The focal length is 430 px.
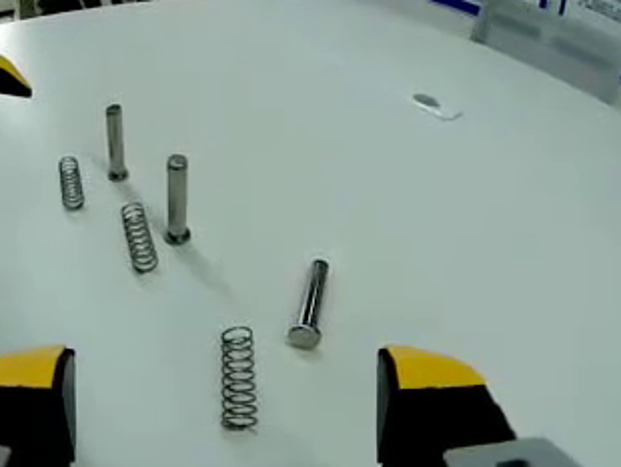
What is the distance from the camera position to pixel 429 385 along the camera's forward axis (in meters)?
0.09

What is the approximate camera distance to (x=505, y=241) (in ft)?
1.04

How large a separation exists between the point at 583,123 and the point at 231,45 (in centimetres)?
62.6

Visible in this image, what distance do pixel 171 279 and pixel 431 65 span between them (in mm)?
627

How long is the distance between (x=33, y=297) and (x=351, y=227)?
212mm

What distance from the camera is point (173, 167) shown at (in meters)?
0.22

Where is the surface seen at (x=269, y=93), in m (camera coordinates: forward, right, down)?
(0.465, -0.045, -0.161)

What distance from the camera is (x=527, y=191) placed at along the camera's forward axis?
388 mm

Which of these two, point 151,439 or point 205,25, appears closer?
point 151,439

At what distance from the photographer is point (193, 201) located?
0.953 feet

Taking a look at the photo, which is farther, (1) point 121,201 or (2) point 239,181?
(2) point 239,181

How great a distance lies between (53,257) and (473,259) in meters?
0.28

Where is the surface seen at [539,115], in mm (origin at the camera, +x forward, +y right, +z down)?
(595, 380, -167)

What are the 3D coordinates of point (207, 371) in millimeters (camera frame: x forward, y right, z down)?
(194, -47, 68)

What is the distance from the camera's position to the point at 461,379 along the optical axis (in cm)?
9.5

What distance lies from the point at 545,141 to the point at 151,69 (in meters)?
0.54

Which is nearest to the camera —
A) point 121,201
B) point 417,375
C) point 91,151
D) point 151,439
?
point 417,375

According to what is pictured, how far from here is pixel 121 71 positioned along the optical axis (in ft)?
1.49

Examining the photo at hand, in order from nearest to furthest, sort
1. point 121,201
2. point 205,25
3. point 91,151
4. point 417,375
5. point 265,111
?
point 417,375, point 121,201, point 91,151, point 265,111, point 205,25

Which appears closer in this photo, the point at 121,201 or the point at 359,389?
the point at 359,389

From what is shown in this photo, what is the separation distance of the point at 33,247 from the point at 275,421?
17.7 cm

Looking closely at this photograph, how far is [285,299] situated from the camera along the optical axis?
240mm

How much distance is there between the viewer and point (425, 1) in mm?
2066
